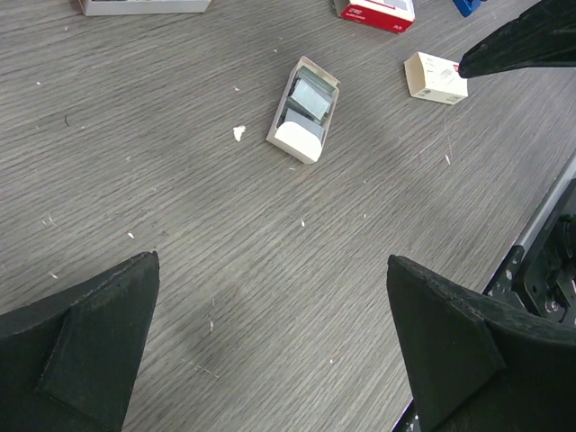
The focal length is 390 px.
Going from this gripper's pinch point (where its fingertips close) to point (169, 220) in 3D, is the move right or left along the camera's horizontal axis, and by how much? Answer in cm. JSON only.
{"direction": "left", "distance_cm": 5.1}

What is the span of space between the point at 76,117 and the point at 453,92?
0.276 m

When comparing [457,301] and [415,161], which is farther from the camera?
[415,161]

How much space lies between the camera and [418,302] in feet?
0.382

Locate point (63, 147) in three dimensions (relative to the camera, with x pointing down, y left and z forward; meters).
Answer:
(-0.030, 0.098, 0.167)

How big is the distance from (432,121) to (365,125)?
0.258 ft

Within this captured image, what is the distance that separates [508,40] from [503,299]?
221 millimetres

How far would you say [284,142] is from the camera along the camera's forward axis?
0.215 meters

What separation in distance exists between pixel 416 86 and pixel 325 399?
235 millimetres

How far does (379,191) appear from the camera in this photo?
0.266 metres

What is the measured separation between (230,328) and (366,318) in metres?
0.088

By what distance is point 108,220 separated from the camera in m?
0.169

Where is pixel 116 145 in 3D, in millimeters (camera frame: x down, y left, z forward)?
(-33, 80, 179)

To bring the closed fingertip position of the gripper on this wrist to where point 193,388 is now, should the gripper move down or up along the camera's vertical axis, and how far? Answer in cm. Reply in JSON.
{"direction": "down", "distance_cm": 5.8}

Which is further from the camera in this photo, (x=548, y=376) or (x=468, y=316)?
(x=468, y=316)

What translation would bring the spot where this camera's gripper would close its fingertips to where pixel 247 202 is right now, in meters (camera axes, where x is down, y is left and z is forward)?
(-0.026, 0.016, 0.060)

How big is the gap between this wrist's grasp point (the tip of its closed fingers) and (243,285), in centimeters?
5.3

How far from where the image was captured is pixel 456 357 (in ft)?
0.304

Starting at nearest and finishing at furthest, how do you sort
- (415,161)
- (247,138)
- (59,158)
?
(59,158) < (247,138) < (415,161)

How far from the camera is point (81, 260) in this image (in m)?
0.160

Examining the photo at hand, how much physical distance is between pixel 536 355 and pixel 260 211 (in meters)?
0.160

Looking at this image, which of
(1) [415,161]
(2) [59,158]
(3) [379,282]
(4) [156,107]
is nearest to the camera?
(2) [59,158]

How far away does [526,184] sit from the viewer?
37.6 cm

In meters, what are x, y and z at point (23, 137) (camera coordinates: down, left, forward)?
(-0.033, 0.111, 0.160)

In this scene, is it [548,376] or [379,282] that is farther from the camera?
[379,282]

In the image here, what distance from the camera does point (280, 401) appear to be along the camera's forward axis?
19.1 cm

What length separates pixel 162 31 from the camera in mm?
207
